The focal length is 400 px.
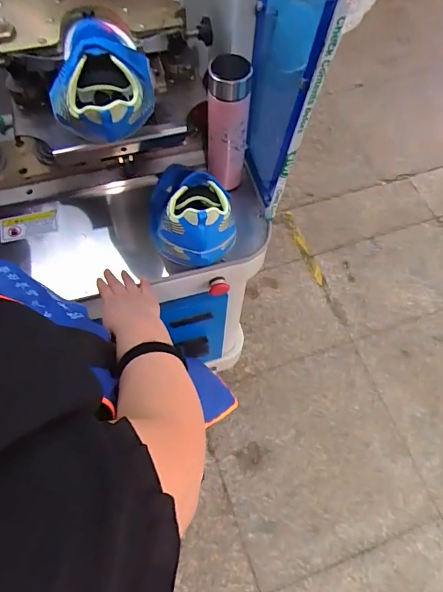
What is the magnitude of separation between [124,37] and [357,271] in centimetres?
122.6

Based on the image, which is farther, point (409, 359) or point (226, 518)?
point (409, 359)

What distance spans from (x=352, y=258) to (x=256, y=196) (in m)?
0.961

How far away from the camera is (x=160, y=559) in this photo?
0.206 metres

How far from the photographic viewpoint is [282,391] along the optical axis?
1.412m

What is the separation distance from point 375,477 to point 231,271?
94.2 cm

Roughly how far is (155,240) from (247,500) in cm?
96.4

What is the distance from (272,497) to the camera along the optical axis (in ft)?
4.149

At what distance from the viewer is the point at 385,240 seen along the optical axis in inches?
64.57

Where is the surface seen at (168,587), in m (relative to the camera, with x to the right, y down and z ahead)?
(-0.026, 0.144, 0.200)

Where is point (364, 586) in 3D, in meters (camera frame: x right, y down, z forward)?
(0.414, 0.841, 1.171)

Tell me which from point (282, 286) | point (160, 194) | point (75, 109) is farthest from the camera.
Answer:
point (282, 286)

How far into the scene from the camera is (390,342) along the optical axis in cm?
147.6

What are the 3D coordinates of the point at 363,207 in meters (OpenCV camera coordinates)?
(0.600, -0.372, 1.705)

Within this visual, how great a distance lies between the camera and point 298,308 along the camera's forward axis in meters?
1.536

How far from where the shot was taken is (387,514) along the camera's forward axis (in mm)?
1245

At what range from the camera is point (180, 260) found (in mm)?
674

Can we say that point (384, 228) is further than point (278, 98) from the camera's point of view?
Yes

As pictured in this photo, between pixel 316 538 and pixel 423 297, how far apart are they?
3.026 feet

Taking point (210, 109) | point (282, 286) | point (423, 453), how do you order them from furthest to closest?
point (282, 286) > point (423, 453) > point (210, 109)

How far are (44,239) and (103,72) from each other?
15.70 inches

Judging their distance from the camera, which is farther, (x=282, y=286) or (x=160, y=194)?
(x=282, y=286)

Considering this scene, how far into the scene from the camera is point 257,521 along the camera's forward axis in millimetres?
1244
